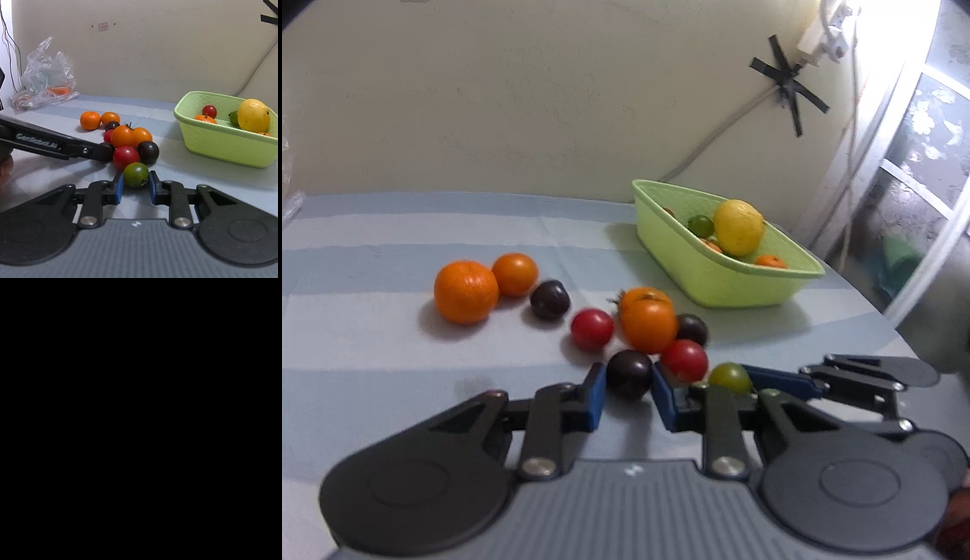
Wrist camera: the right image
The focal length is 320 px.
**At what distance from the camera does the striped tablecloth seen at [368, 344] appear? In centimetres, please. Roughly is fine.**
Approximately 13 centimetres.

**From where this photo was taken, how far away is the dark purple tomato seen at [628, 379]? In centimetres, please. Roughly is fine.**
Approximately 14 centimetres.

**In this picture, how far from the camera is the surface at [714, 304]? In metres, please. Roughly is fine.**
Somewhere near 0.26 metres.

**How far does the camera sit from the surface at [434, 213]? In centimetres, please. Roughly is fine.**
Around 25 centimetres.

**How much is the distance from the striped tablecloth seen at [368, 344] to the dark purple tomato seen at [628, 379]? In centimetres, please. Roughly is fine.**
My estimate is 15 centimetres.

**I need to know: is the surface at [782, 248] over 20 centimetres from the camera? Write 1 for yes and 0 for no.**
1

